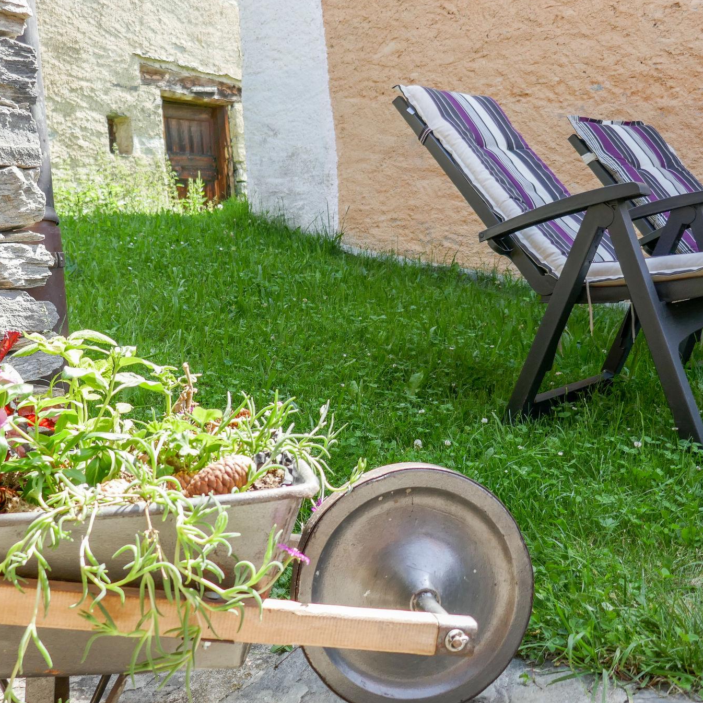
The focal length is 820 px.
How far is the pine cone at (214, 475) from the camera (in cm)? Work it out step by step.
Endpoints: (186, 493), (252, 463)
Actual size ~ 9.6 cm
Size in pixels = sqrt((252 - 186)**2 + (493 - 463)**2) = 72 px
Depth = focal length * actual size / size in pixels = 820 * 9.6 / 72 = 109.3 cm
